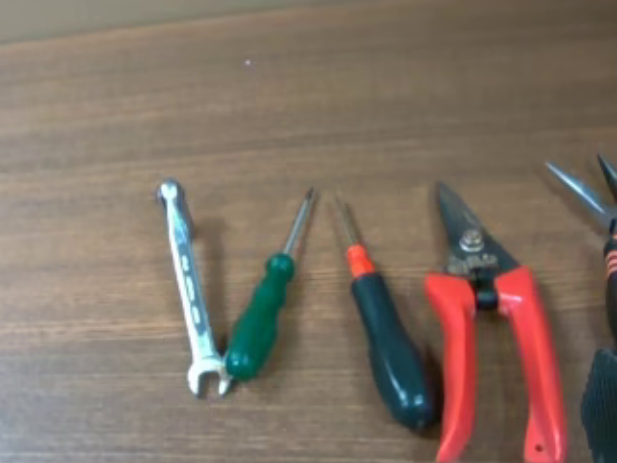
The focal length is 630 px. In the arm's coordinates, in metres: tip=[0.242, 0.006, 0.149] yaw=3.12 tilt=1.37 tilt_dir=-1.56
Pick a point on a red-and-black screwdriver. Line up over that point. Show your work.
Red-and-black screwdriver: at (398, 371)
Going straight down, the gripper lands: below the picture
Error right in the picture ≈ 0.028 m
Error up in the picture ≈ 0.096 m
Picture right, in the arm's axes = (cos(yaw), sin(yaw)) = (cos(3.12), sin(3.12)) = (-1.000, 0.022)
Picture up, in the arm's axes = (-sin(yaw), cos(yaw)) = (-0.022, -1.000)
Move = error right · picture right + error up · picture up = 0.028 · (-1.000, 0.022) + 0.096 · (-0.022, -1.000) = (-0.030, -0.095) m
Goal = tip + move = (0.242, 0.006) + (-0.030, -0.095) = (0.212, -0.089) m
Distance to move = √((-0.030)² + (-0.095)²) = 0.100 m
Lined up already (within 0.02 m)? 0.100 ≥ 0.02, so no
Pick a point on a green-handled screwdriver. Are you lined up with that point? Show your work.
Green-handled screwdriver: at (254, 335)
Going straight down, the gripper lands: below the picture
Error right in the picture ≈ -0.034 m
Error up in the picture ≈ 0.123 m
Picture right, in the arm's axes = (cos(yaw), sin(yaw)) = (cos(3.12), sin(3.12)) = (-1.000, 0.022)
Picture up, in the arm's axes = (-sin(yaw), cos(yaw)) = (-0.022, -1.000)
Move = error right · picture right + error up · picture up = -0.034 · (-1.000, 0.022) + 0.123 · (-0.022, -1.000) = (0.031, -0.124) m
Goal = tip + move = (0.242, 0.006) + (0.031, -0.124) = (0.273, -0.118) m
Distance to move = √(0.031² + (-0.124)²) = 0.128 m
Lined up (within 0.02 m)? 0.128 ≥ 0.02, so no
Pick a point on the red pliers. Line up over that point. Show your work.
Red pliers: at (485, 283)
Going straight down, the gripper lands: below the picture
Error right in the picture ≈ 0.076 m
Error up in the picture ≈ 0.146 m
Picture right, in the arm's axes = (cos(yaw), sin(yaw)) = (cos(3.12), sin(3.12)) = (-1.000, 0.022)
Picture up, in the arm's axes = (-sin(yaw), cos(yaw)) = (-0.022, -1.000)
Move = error right · picture right + error up · picture up = 0.076 · (-1.000, 0.022) + 0.146 · (-0.022, -1.000) = (-0.079, -0.144) m
Goal = tip + move = (0.242, 0.006) + (-0.079, -0.144) = (0.163, -0.138) m
Distance to move = √((-0.079)² + (-0.144)²) = 0.164 m
Lined up already (within 0.02 m)? 0.164 ≥ 0.02, so no
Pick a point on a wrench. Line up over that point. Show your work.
Wrench: at (206, 360)
Going straight down, the gripper lands: below the picture
Error right in the picture ≈ -0.057 m
Error up in the picture ≈ 0.117 m
Picture right, in the arm's axes = (cos(yaw), sin(yaw)) = (cos(3.12), sin(3.12)) = (-1.000, 0.022)
Picture up, in the arm's axes = (-sin(yaw), cos(yaw)) = (-0.022, -1.000)
Move = error right · picture right + error up · picture up = -0.057 · (-1.000, 0.022) + 0.117 · (-0.022, -1.000) = (0.054, -0.118) m
Goal = tip + move = (0.242, 0.006) + (0.054, -0.118) = (0.296, -0.112) m
Distance to move = √(0.054² + (-0.118)²) = 0.130 m
Lined up already (within 0.02 m)? 0.130 ≥ 0.02, so no
